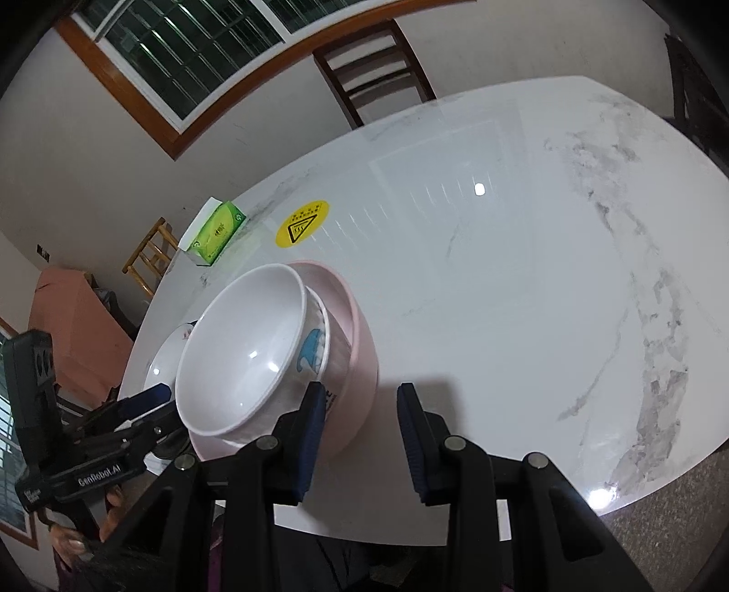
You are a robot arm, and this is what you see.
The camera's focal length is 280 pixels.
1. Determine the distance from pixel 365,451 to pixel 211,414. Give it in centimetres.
about 10.9 centimetres
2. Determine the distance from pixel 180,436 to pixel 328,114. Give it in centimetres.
about 120.9 centimetres
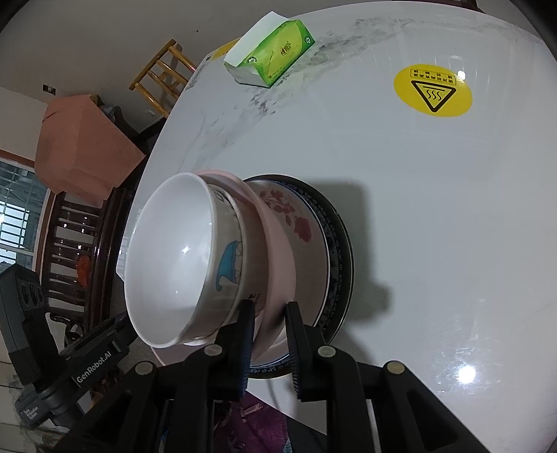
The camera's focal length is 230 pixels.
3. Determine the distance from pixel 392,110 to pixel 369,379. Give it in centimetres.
about 24.7 centimetres
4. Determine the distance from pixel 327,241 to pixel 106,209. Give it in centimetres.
about 234.9 centimetres
